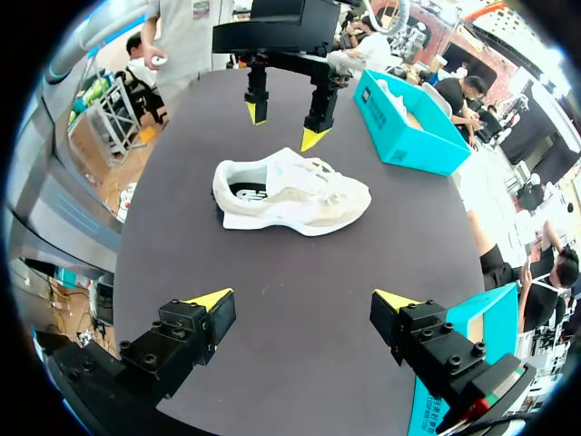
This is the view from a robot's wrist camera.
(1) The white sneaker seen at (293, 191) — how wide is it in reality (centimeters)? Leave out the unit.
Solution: 12.4
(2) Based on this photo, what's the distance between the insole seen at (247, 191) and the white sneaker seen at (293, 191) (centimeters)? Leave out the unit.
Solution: 10.6
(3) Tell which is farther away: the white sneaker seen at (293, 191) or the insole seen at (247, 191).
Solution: insole
